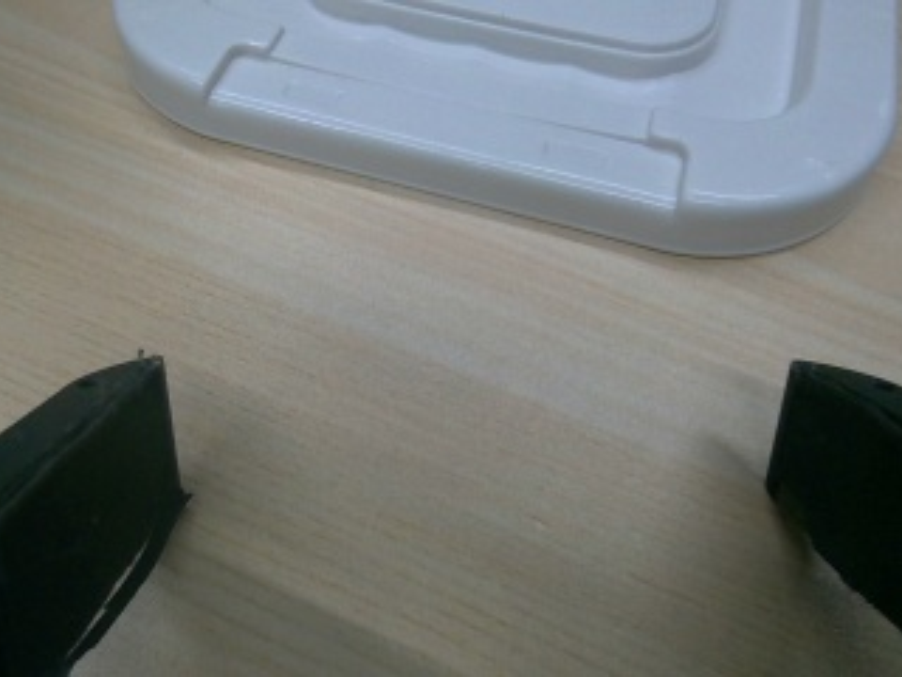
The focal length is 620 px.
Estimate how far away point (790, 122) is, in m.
0.12
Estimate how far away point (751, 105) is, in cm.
12.6
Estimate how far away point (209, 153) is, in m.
0.13
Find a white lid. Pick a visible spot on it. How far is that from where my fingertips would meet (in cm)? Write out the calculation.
Where the fingertips would meet: pixel (464, 373), depth ≈ 11.2 cm
White lid: pixel (672, 125), depth ≈ 11.5 cm
Forward = object depth − fingertip depth = 11.5 − 11.2 = 0.3 cm
Right of the fingertips ≈ 3.9 cm
Down from the fingertips ≈ -4.7 cm
Straight-line distance = √(forward² + right² + down²) = √(0.3² + 3.9² + (-4.7)²) = 6.1 cm
